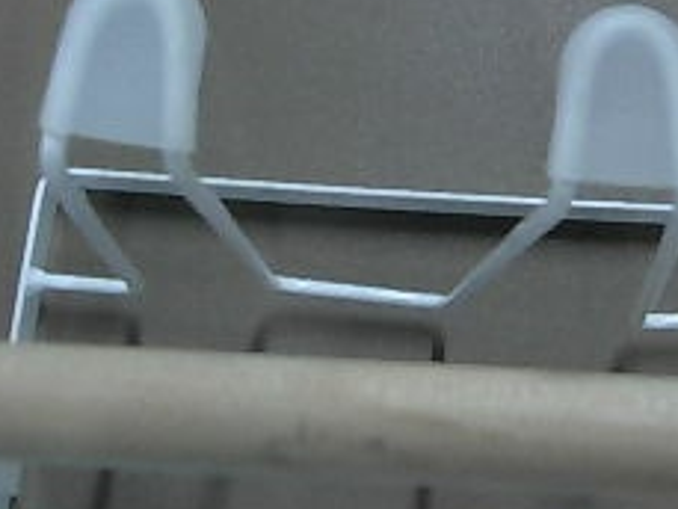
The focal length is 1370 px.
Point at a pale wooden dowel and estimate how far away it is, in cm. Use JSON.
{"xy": [48, 403], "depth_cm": 15.3}
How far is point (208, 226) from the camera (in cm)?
33.6
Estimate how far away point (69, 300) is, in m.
0.33
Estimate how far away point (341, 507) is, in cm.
31.6
